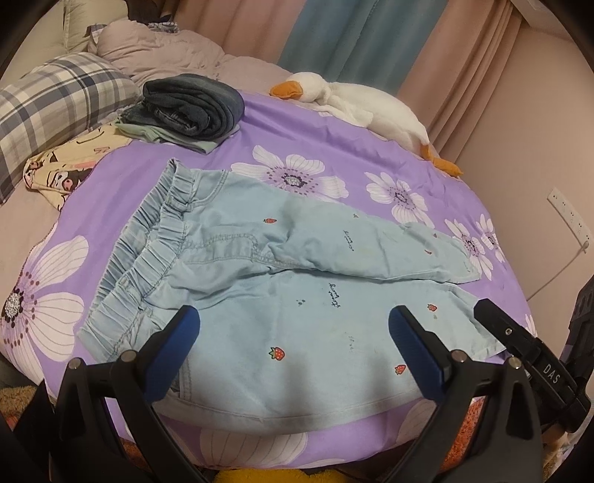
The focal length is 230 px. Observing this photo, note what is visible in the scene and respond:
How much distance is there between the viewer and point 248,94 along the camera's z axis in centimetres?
52.0

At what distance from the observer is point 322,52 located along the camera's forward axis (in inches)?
38.32

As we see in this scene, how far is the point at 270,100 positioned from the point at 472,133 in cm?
166.4

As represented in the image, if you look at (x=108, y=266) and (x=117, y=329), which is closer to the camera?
(x=117, y=329)

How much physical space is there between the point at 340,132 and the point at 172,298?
0.603m

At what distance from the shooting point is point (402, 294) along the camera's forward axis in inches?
11.97

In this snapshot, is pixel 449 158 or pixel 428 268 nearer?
pixel 428 268

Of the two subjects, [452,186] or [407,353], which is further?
[452,186]

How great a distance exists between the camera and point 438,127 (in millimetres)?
1244

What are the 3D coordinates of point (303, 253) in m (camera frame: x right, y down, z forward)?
(0.007, 0.012, 0.250)

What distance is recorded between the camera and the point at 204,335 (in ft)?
0.536

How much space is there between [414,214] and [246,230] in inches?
18.06

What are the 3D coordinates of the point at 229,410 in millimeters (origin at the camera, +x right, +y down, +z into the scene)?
(-52, 128, 133)

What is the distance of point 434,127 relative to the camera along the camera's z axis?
1.261 meters

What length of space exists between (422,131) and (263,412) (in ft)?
3.316

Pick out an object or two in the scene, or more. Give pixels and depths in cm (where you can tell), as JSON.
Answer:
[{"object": "white plush goose", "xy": [356, 104], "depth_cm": 72.2}, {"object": "purple flowered bedspread", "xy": [334, 148], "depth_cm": 59.3}, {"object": "plaid pillow", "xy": [55, 104]}]

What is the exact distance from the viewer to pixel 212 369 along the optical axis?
0.150 m

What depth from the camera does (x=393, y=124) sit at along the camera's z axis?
28.51 inches
